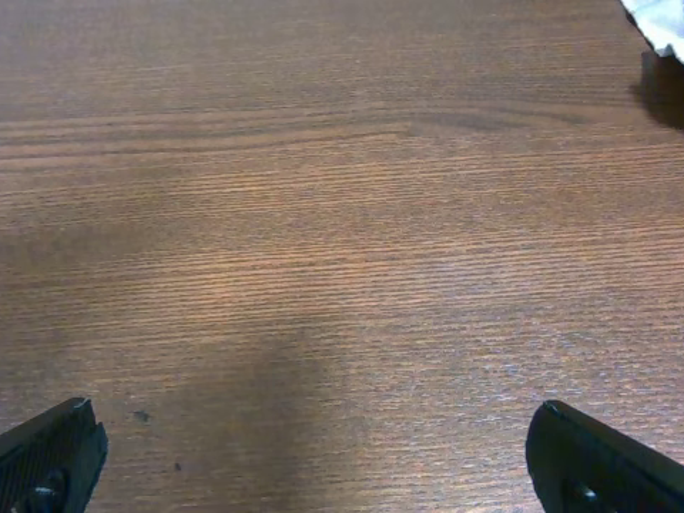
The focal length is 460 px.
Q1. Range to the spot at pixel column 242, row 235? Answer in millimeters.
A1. approximately 213mm

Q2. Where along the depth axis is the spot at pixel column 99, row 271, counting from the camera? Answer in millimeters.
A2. approximately 201mm

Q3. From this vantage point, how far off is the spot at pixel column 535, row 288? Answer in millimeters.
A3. approximately 207mm

